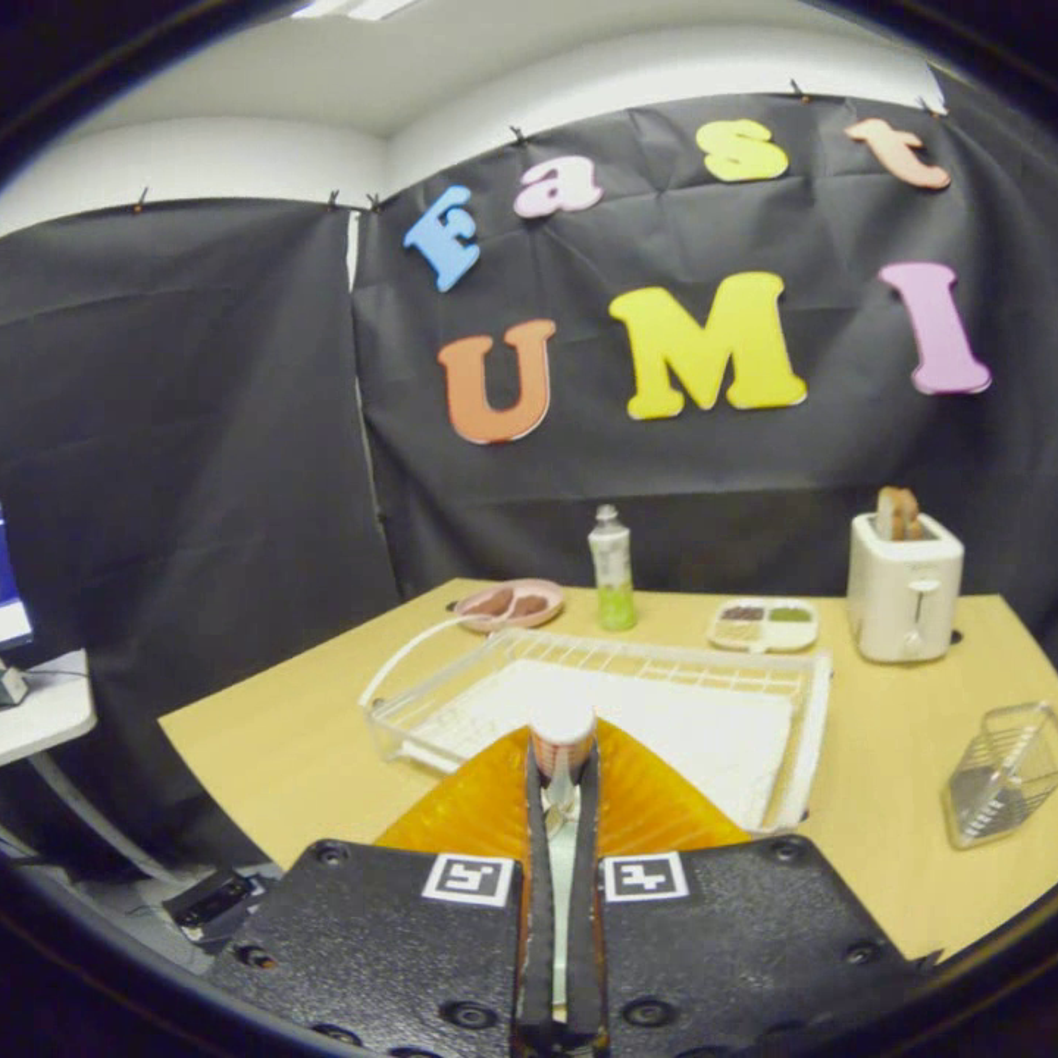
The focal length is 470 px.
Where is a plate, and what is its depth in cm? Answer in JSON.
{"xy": [510, 601], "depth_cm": 87.2}
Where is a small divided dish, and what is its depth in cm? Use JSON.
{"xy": [763, 623], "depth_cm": 65.6}
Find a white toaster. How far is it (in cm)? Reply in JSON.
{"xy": [904, 585], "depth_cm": 44.3}
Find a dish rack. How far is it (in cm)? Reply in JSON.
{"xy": [609, 692], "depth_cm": 51.3}
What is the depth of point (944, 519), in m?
0.66
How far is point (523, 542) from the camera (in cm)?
109.8
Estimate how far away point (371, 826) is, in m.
0.30
